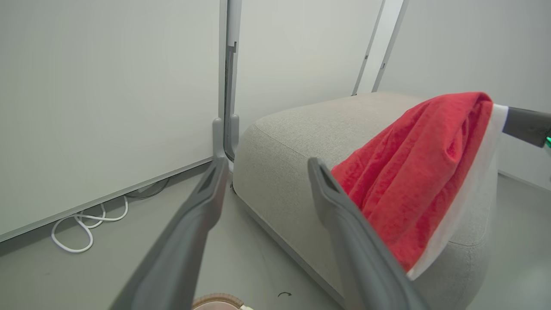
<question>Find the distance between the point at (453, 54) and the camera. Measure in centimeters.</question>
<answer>107.2 cm</answer>
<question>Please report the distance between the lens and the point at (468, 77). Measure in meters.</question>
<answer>1.061 m</answer>
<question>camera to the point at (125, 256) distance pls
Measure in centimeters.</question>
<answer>53.4 cm</answer>
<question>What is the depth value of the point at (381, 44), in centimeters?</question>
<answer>130.8 cm</answer>
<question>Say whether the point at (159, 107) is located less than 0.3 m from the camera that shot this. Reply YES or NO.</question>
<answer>NO</answer>
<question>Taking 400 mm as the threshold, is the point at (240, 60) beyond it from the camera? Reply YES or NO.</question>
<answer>YES</answer>
